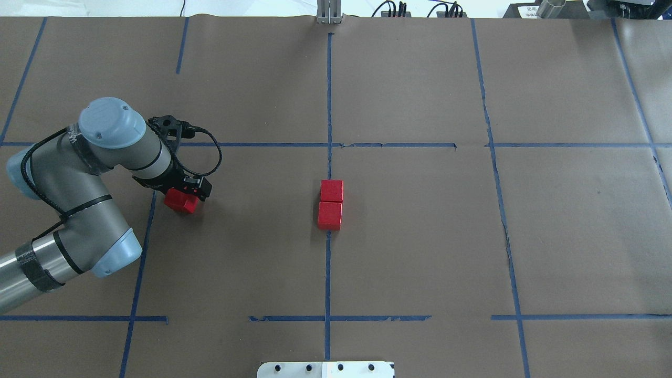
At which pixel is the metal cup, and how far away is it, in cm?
(548, 9), 107.6 cm
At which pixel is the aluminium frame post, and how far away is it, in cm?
(328, 11), 99.2 cm
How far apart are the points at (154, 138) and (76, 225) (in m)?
0.17
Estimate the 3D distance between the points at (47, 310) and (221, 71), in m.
0.67
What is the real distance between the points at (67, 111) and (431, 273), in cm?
97.2
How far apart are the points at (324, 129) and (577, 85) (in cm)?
68.2
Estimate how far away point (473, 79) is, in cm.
97.3
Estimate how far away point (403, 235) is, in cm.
81.9
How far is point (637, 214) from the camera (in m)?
0.84
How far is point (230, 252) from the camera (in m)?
0.80
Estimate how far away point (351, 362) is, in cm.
71.3
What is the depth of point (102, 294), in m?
0.77
